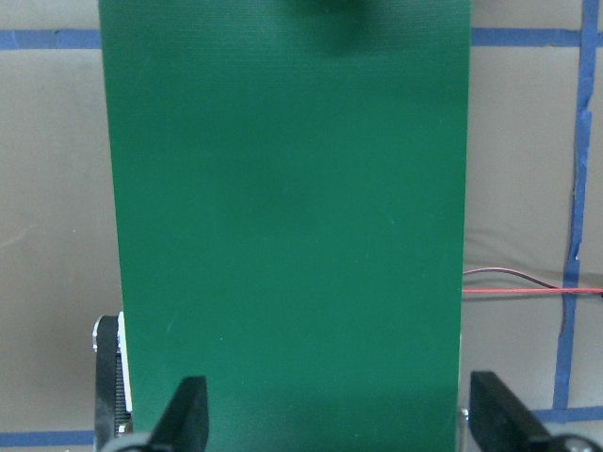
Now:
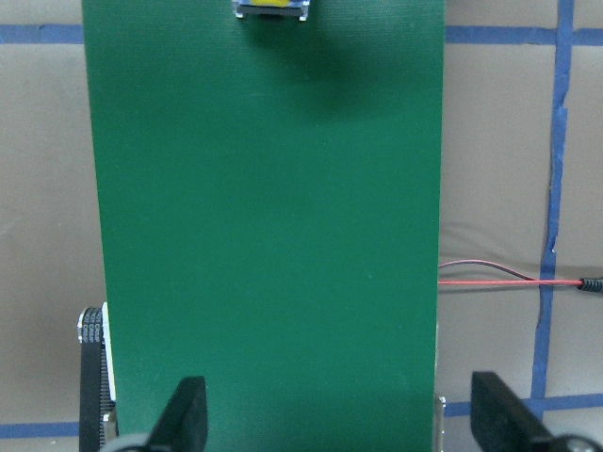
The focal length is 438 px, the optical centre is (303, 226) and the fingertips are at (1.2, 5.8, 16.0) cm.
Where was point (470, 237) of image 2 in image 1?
[491, 244]
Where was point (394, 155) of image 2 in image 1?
[417, 162]
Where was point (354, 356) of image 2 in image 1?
[374, 361]
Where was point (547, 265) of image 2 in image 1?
[570, 272]
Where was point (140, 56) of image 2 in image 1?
[157, 64]
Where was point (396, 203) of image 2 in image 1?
[419, 210]
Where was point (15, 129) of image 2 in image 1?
[30, 135]
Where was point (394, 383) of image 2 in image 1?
[414, 388]
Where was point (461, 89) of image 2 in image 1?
[482, 93]
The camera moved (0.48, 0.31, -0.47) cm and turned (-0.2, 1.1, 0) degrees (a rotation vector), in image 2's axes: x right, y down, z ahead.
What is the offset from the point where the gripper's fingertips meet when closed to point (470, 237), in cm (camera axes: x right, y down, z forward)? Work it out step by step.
In image 1: (491, 244)
Lens distortion: small
With the camera's turn undone = (491, 244) rotated by (0.2, -1.1, 0) degrees = (481, 242)
Disparity in x = 481 − 470 = 11 px
Pixels from centre = 481 − 303 = 178 px
Depth = (focal length × move right − pixels from centre × move ahead) / disparity = (438 × 0.48 − 178 × (-0.47)) / 11 = (210.24 − (-83.66)) / 11 = 293.9 / 11 = 26.7 cm
Right of the camera = (x − centre x) × depth / focal length = (470 − 303) × 26.7 / 438 = 10.2 cm
Down from the camera = (y − centre y) × depth / focal length = (237 − 226) × 26.7 / 438 = 0.7 cm
From the fingertips = (right, down, depth) − fingertips = (10.2, 0.7, 26.7) − (1.2, 5.8, 16.0) = (9.0, -5.1, 10.7) cm
Is that point where the fingertips would close? no
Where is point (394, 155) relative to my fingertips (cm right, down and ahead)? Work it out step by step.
In image 1: (417, 162)
Lens distortion: small
With the camera's turn undone = (417, 162) rotated by (0.2, -1.1, 0) degrees = (408, 161)
Disparity in x = 408 − 394 = 14 px
Pixels from centre = 408 − 303 = 105 px
Depth = (focal length × move right − pixels from centre × move ahead) / disparity = (438 × 0.48 − 105 × (-0.47)) / 14 = (210.24 − (-49.35)) / 14 = 259.59 / 14 = 18.5 cm
Right of the camera = (x − centre x) × depth / focal length = (394 − 303) × 18.5 / 438 = 3.8 cm
Down from the camera = (y − centre y) × depth / focal length = (155 − 226) × 18.5 / 438 = -3.0 cm
From the fingertips = (right, down, depth) − fingertips = (3.8, -3.0, 18.5) − (1.2, 5.8, 16.0) = (2.6, -8.8, 2.5) cm
Is that point where the fingertips would close? no
